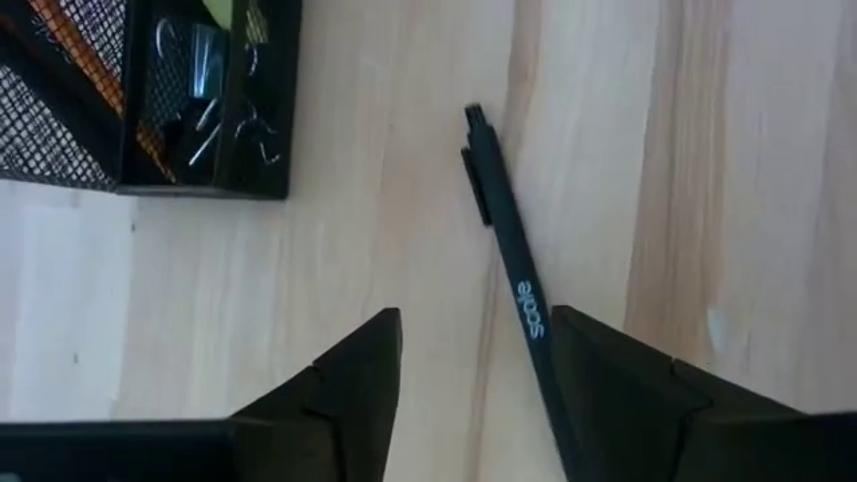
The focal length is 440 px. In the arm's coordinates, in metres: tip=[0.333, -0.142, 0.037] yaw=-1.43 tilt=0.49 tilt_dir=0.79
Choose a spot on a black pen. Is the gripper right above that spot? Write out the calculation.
Black pen: at (506, 255)
Where the gripper would land: (501, 304)
Error right in the image: about 0.002 m
Error up in the image: about 0.017 m
Image right, in the arm's axes = (cos(yaw), sin(yaw)) = (cos(-1.43), sin(-1.43)) = (0.140, -0.990)
Image up, in the arm's axes = (-sin(yaw), cos(yaw)) = (0.990, 0.140)
Move = error right * image right + error up * image up = 0.002 * (0.140, -0.990) + 0.017 * (0.990, 0.140) = (0.017, 0.000) m
Target = tip + move = (0.333, -0.142) + (0.017, 0.000) = (0.350, -0.142) m
Length of the move = sqrt(0.017^2 + 0.000^2) = 0.017 m
Lined up (within 0.02 m)? 0.017 < 0.02, so yes
